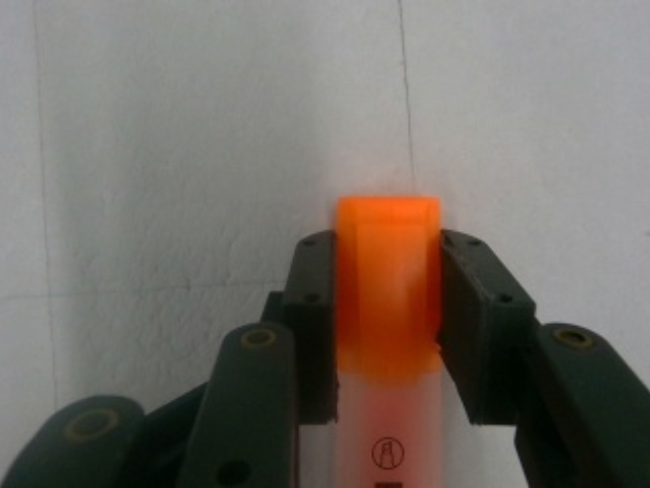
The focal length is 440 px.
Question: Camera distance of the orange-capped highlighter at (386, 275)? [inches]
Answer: Roughly 3.2 inches.

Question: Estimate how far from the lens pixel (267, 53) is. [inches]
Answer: Approximately 4.4 inches.

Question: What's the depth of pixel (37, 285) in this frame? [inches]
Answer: 4.4 inches, roughly.

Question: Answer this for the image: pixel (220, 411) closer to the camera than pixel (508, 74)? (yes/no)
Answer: yes

